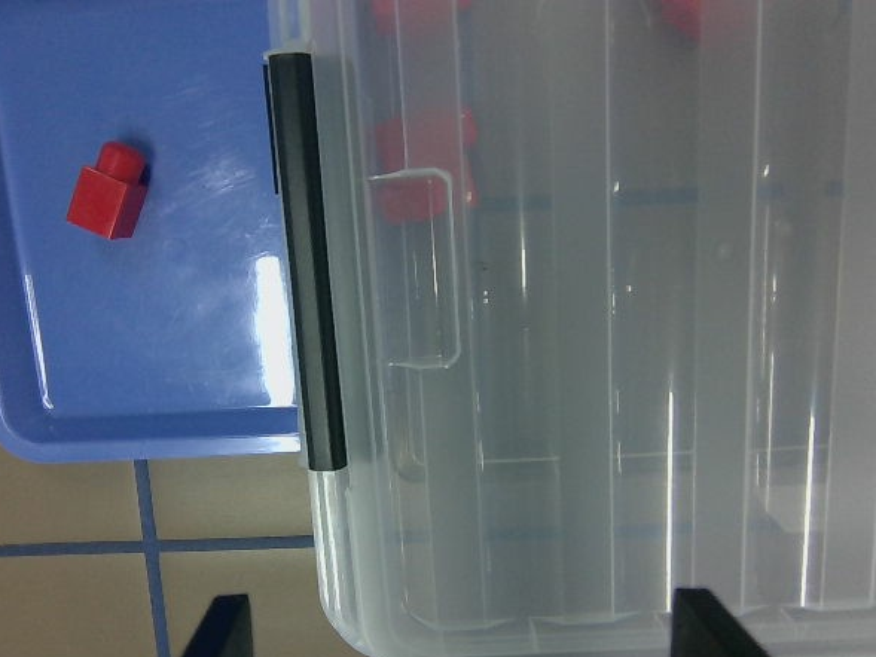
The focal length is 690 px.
What's the left-right separation from the fingertips to the small red block at (x=106, y=193)?
[A] right 20.1 cm
[B] left 20.1 cm
B
With 15 cm more along my pointing direction, would I still be short of the small red block at (x=106, y=193)?
[A] Yes
[B] No
A
